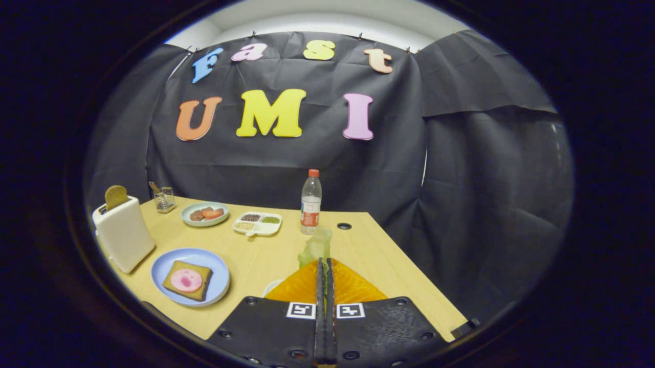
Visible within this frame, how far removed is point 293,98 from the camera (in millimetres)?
734

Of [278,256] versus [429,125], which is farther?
[429,125]

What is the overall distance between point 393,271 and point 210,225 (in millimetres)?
599

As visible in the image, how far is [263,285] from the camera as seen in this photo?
0.853 ft

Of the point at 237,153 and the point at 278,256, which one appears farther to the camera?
the point at 237,153

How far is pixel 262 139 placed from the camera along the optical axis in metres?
0.758

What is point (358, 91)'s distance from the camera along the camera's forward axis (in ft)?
2.507

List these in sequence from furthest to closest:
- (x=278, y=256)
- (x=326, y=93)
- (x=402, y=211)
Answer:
(x=402, y=211), (x=326, y=93), (x=278, y=256)

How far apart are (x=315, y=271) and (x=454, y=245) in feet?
2.651

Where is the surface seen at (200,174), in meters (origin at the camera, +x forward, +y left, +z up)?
(0.692, 0.733, 0.089)

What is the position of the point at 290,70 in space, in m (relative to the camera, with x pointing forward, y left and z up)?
(0.674, 0.238, 0.770)

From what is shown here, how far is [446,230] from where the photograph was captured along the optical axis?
2.143ft

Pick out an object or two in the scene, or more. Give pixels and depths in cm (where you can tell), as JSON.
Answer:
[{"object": "small green dish", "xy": [193, 208], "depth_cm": 49.8}, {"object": "white divided tray", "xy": [258, 230], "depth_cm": 47.8}, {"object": "white toaster", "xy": [123, 235]}, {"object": "blue plate", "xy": [217, 268], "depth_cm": 24.9}, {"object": "glass holder", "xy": [165, 199]}]

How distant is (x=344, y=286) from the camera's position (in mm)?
90

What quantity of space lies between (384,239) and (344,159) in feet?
1.702

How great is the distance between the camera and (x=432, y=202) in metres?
0.772

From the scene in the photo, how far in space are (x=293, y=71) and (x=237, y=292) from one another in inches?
43.21

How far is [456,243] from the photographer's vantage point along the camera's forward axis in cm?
57.9
